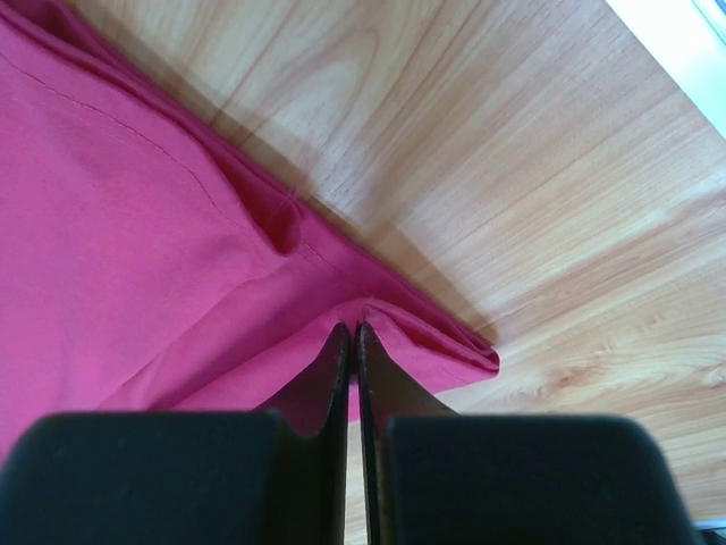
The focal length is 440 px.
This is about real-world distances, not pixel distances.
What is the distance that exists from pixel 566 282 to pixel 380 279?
0.07m

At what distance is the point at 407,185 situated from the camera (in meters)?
0.14

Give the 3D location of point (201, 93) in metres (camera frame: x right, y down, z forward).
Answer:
(-0.046, -0.052, 0.130)

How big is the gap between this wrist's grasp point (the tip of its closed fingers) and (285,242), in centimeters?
3.8

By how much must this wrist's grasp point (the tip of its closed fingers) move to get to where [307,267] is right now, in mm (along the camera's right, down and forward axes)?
(-18, -22, 21)

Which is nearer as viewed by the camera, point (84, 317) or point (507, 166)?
point (507, 166)

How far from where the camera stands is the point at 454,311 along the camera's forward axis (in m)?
0.18

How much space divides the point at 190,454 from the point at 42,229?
18.9 centimetres

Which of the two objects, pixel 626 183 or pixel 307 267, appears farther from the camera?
pixel 307 267

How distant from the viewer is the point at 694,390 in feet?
0.65

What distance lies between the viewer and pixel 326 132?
133 mm

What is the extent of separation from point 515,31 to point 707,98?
0.05 m

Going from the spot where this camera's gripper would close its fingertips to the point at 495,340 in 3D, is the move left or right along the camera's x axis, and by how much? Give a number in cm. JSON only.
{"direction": "right", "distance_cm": 6.1}

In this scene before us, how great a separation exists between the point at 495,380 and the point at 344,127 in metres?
0.15

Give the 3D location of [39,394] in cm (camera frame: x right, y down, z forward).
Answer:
(-21.2, 8.2, 28.8)

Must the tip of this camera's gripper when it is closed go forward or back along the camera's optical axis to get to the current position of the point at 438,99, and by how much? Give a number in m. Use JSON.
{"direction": "back", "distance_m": 0.028}

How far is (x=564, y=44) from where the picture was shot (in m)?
0.11

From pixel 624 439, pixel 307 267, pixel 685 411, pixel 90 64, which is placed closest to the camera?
pixel 624 439

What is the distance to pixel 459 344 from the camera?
18.2 cm

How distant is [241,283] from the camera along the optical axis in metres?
0.18

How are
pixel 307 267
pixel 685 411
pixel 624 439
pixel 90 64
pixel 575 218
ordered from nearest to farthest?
pixel 624 439
pixel 90 64
pixel 575 218
pixel 307 267
pixel 685 411

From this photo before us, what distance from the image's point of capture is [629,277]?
157 mm

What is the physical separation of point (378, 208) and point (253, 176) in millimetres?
42

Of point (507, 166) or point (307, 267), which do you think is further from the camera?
point (307, 267)

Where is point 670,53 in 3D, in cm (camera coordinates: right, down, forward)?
(7.6, -5.3, 10.5)

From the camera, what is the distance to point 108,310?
0.21m

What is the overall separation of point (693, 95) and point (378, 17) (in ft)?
0.27
